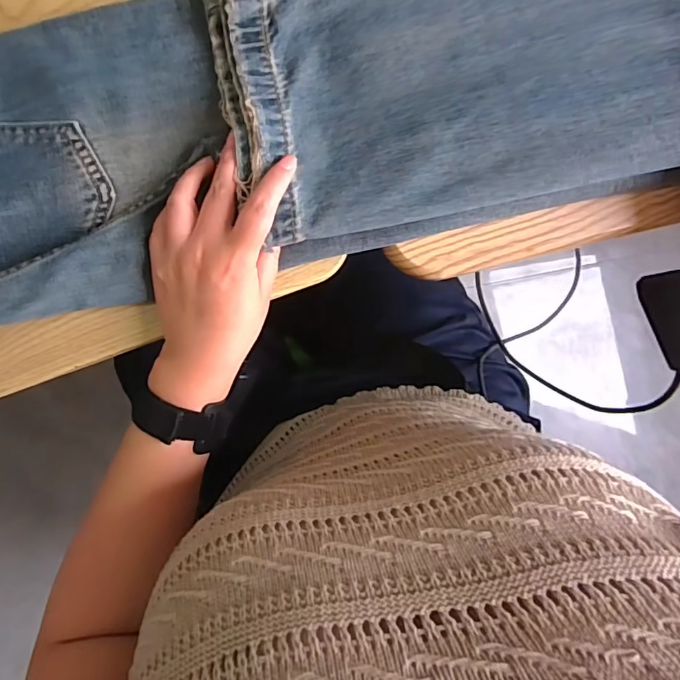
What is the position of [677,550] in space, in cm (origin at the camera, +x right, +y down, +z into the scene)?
(12.6, 7.9, 22.2)

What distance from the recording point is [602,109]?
320 millimetres

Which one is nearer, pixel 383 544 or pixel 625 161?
pixel 383 544

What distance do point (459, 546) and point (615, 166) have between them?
0.244 metres

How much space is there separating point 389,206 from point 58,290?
22.3cm

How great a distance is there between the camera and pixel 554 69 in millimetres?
327

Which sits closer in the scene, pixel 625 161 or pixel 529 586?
pixel 529 586

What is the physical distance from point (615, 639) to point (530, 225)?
24.8 cm

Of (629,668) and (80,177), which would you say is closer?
(629,668)

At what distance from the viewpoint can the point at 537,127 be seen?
319 millimetres

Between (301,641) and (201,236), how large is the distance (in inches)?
8.60

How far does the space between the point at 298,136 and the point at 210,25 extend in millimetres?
105

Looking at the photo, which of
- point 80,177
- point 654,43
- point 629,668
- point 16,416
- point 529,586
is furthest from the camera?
point 16,416

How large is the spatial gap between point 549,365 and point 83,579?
3.406 feet

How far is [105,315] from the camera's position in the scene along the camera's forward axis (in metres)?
0.337

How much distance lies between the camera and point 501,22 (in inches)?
13.05

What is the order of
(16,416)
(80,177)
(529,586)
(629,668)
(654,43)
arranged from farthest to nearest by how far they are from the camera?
(16,416) → (654,43) → (80,177) → (529,586) → (629,668)

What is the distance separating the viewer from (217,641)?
0.663 ft

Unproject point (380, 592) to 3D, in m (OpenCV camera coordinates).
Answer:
(0.012, 0.098, 0.209)

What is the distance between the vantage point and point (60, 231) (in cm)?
31.4

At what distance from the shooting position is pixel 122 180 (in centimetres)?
31.5

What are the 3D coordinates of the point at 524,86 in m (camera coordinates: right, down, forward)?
(0.114, -0.165, 0.323)

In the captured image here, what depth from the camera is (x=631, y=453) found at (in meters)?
1.212
